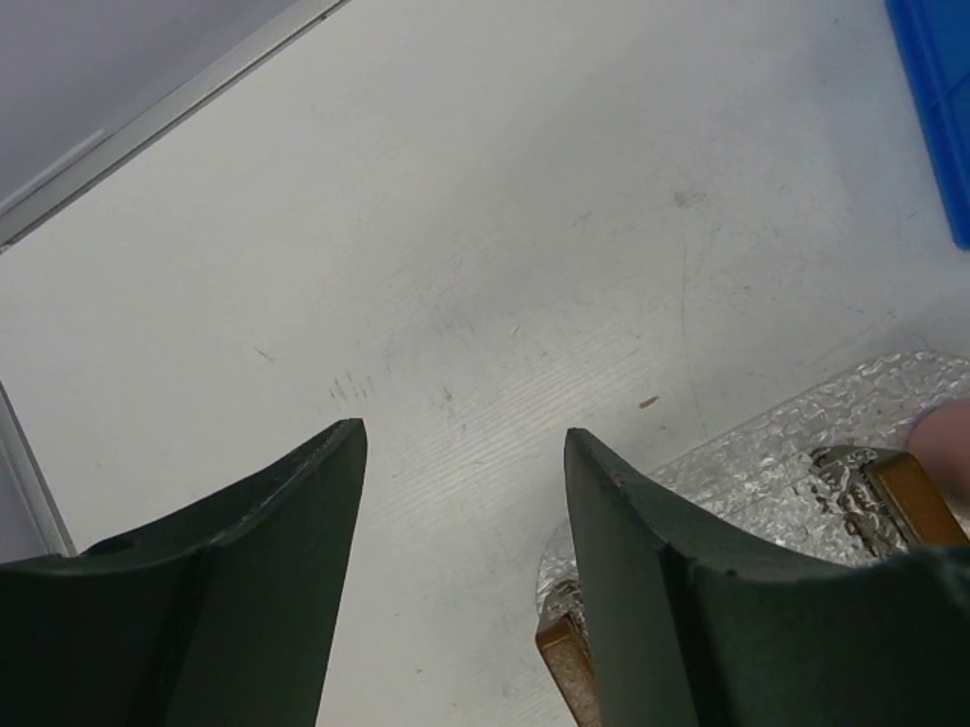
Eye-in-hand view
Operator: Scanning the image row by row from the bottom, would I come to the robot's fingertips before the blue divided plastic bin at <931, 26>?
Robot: yes
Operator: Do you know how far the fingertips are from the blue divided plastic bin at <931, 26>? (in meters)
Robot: 0.371 meters
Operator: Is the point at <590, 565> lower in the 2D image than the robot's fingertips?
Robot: yes
